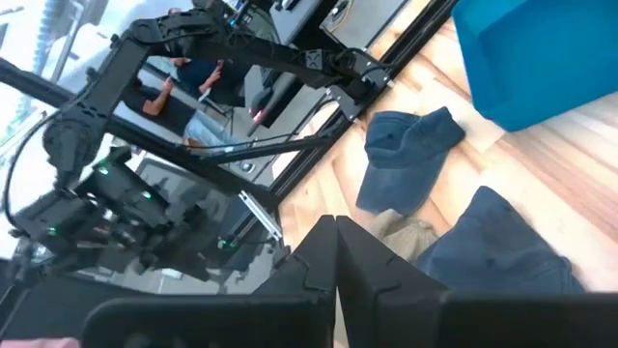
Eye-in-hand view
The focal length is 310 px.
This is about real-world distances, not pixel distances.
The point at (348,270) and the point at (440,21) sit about 69 cm from each other.
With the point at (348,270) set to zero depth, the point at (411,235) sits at 38 cm.
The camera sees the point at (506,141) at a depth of 41 cm.
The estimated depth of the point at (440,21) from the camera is 63 cm.
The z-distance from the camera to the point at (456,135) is 44 cm.
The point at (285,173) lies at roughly 85 cm from the camera.
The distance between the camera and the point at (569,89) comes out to 34 cm.
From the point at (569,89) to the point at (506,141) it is 9 cm.
